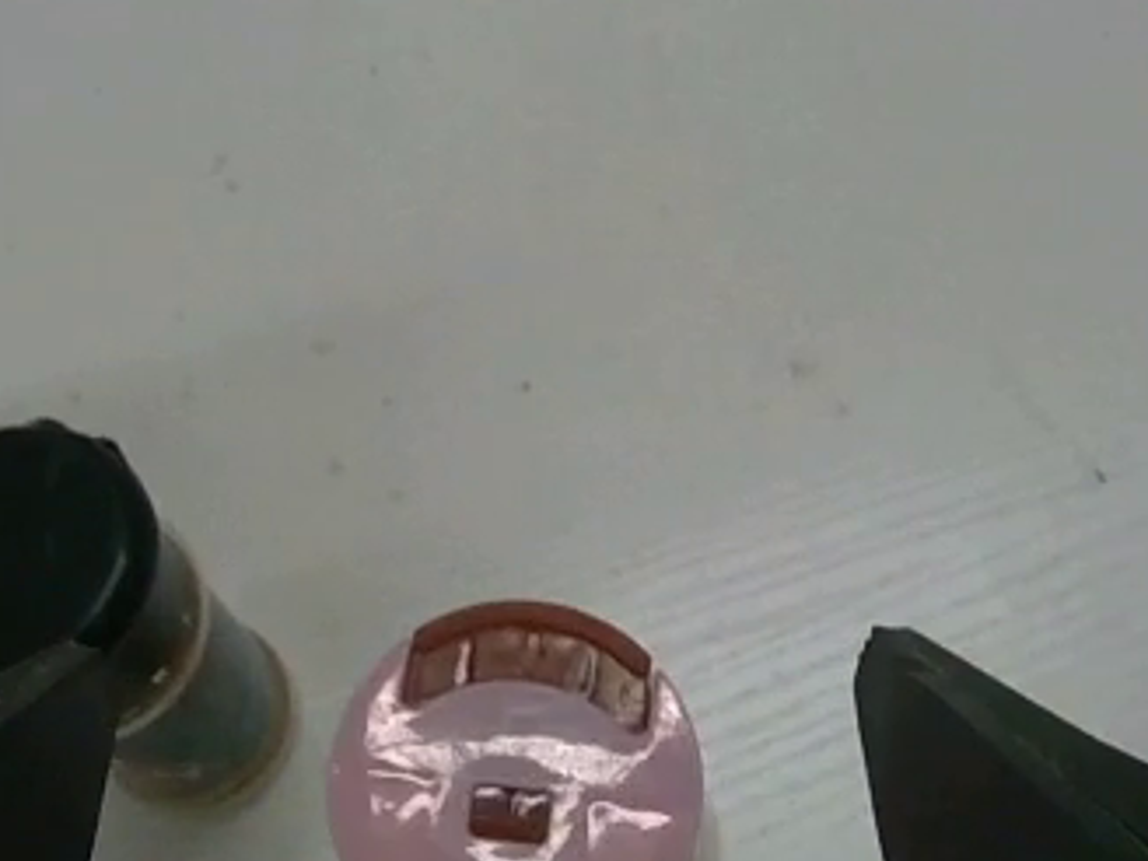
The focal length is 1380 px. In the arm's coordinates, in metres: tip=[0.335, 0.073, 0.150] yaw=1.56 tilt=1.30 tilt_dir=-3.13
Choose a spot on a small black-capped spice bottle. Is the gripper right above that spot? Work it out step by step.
Small black-capped spice bottle: pixel (19, 547)
Spot straight below the gripper: (505, 728)
Offset right in the picture ≈ -0.065 m
Offset up in the picture ≈ 0.027 m
Picture right, in the arm's axes = (cos(yaw), sin(yaw)) = (cos(1.56), sin(1.56)) = (0.011, 1.000)
Picture up, in the arm's axes = (-sin(yaw), cos(yaw)) = (-1.000, 0.011)
Move = offset right × picture right + offset up × picture up = -0.065 × (0.011, 1.000) + 0.027 × (-1.000, 0.011) = (-0.028, -0.065) m
New position = tip + move = (0.335, 0.073) + (-0.028, -0.065) = (0.307, 0.008) m
Distance to move = √((-0.028)² + (-0.065)²) = 0.071 m
Lined up (within 0.02 m)? 0.071 ≥ 0.02, so no
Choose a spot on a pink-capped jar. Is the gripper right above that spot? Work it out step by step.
Pink-capped jar: pixel (516, 796)
Spot straight below the gripper: (505, 728)
Offset right in the picture ≈ 0.001 m
Offset up in the picture ≈ -0.008 m
Picture right, in the arm's axes = (cos(yaw), sin(yaw)) = (cos(1.56), sin(1.56)) = (0.011, 1.000)
Picture up, in the arm's axes = (-sin(yaw), cos(yaw)) = (-1.000, 0.011)
Move = offset right × picture right + offset up × picture up = 0.001 × (0.011, 1.000) + (-0.008) × (-1.000, 0.011) = (0.008, 0.001) m
New position = tip + move = (0.335, 0.073) + (0.008, 0.001) = (0.343, 0.074) m
Distance to move = √(0.008² + 0.001²) = 0.008 m
Lined up (within 0.02 m)? 0.008 < 0.02, so yes
